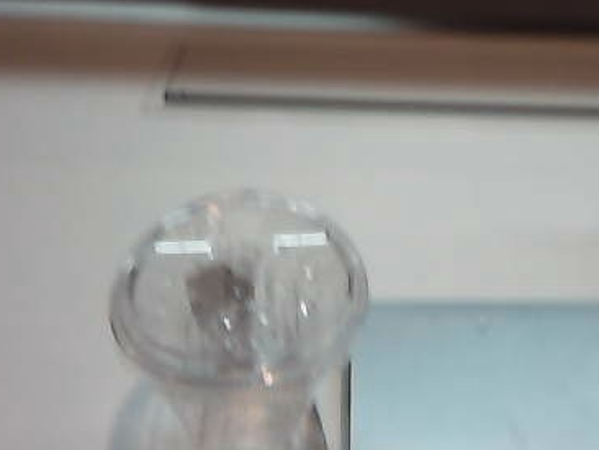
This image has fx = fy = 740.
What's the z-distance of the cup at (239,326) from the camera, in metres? 0.265 m
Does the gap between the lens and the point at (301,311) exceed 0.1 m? yes
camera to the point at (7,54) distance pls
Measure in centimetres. 66.6 cm
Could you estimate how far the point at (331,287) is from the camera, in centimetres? 28.0 cm
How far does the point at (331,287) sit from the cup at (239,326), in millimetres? 37 mm
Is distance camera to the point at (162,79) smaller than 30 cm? no
